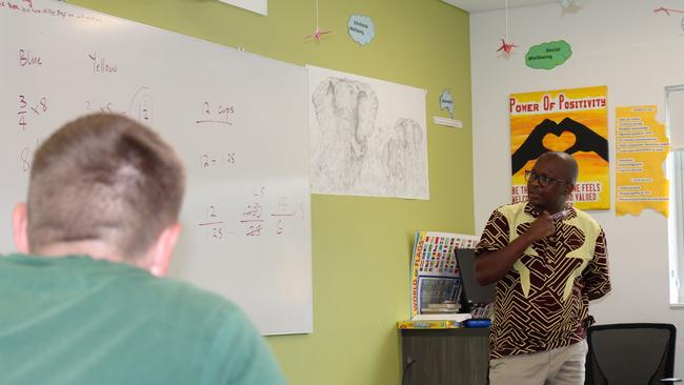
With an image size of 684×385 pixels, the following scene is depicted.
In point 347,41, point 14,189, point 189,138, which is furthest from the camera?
point 347,41

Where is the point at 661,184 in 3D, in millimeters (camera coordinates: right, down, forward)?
(1837, -45, 5203)

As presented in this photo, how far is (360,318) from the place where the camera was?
15.1 ft

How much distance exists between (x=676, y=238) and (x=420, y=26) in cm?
193

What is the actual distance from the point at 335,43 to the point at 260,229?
3.82ft

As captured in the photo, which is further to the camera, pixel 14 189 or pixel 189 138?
pixel 189 138

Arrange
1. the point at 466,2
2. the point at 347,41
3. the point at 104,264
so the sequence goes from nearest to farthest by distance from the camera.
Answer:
1. the point at 104,264
2. the point at 347,41
3. the point at 466,2

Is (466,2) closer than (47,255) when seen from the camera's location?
No

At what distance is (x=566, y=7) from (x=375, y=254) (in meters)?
2.01

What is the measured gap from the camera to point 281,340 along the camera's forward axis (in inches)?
158

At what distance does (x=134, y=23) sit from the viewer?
11.0 feet

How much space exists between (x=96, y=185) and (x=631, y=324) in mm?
3851

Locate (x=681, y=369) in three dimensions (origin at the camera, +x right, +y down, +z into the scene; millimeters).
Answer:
(1909, 997, 5086)

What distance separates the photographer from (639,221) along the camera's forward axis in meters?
5.23

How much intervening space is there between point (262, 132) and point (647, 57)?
257cm

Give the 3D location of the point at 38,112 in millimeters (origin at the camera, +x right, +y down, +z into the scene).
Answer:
(-1000, -265, 2979)

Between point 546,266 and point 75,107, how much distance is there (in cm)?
176

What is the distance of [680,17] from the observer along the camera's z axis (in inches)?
206

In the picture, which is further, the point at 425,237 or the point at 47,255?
the point at 425,237

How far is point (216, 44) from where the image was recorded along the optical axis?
375 cm

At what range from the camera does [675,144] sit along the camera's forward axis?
17.1 ft

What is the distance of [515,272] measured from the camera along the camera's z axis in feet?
10.9

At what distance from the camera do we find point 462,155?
18.2ft
